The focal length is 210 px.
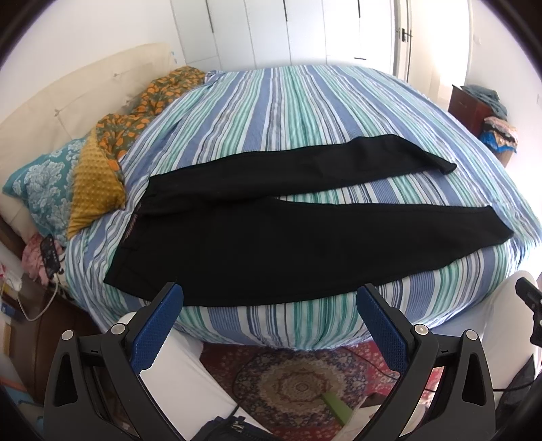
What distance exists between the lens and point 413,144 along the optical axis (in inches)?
17.66

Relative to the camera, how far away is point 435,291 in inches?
10.09

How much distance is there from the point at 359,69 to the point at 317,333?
1.645 metres

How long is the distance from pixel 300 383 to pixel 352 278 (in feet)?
1.674

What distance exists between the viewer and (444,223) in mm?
313

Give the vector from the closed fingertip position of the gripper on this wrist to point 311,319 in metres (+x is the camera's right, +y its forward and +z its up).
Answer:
(0.065, 0.164, -0.108)

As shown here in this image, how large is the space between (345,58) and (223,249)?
7.907ft

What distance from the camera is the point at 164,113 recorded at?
723mm

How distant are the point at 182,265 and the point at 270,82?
120.1 cm

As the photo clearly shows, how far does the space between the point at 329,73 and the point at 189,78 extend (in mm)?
911

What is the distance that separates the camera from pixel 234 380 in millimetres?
583

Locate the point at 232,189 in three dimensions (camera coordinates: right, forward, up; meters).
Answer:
(-0.076, 0.432, 0.079)

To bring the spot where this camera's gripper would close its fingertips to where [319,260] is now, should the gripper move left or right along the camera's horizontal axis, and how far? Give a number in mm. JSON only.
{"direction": "right", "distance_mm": 79}

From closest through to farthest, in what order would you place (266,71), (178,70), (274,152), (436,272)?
(436,272), (274,152), (178,70), (266,71)

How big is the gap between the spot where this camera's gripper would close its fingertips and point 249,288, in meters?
0.190

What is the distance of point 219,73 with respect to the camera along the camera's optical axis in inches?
51.00

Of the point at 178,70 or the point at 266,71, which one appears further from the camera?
the point at 266,71

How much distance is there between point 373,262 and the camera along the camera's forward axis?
0.299 meters

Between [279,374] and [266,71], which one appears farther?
[266,71]

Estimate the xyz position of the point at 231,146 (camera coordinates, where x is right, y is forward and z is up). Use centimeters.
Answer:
(-11.2, 58.7, 23.8)

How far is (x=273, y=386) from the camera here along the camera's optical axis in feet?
1.827

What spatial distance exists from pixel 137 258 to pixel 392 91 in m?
1.290

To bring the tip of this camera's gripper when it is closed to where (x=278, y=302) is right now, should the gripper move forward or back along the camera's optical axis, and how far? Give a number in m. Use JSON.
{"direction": "forward", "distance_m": 0.165}

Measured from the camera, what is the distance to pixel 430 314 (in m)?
0.270

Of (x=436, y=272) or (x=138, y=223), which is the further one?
(x=138, y=223)

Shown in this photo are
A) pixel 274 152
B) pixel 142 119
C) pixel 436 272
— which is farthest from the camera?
pixel 142 119

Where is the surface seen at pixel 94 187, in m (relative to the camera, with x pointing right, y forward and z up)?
(-0.480, 0.416, 0.108)
